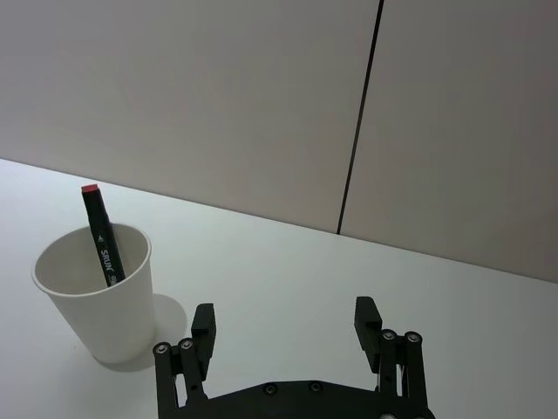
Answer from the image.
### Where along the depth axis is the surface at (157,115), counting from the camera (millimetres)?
483 millimetres

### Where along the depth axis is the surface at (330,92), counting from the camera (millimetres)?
392 millimetres

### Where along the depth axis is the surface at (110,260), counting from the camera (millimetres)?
310 millimetres

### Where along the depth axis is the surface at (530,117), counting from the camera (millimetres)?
344 millimetres

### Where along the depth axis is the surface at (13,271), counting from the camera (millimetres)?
420 millimetres

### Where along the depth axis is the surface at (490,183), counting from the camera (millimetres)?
394 millimetres

